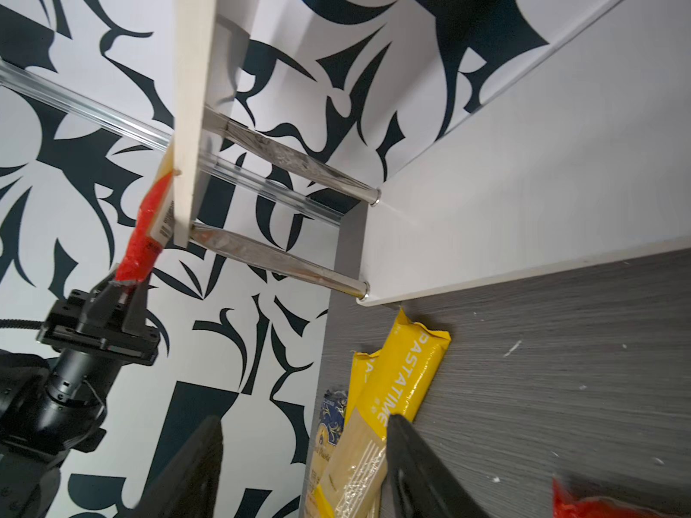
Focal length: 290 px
**Question:** Could you estimate how far pixel (131, 61) is from the camera? Reply in plain English.
**Answer:** Estimated at 47.9cm.

**Question:** Could you estimate how far pixel (431, 457) is from the camera? Reply in plain English.
**Answer:** Estimated at 7.4cm.

**Question:** Could you estimate how far pixel (613, 28) is from the camera? Reply in plain English.
**Answer:** Estimated at 26.8cm.

**Question:** Could you estimate how far pixel (366, 401) is from the camera? Reply in plain English.
**Answer:** Estimated at 42.8cm.

**Question:** Could you estimate how far pixel (424, 419) is from the camera? Reply in plain English.
**Answer:** Estimated at 38.2cm.

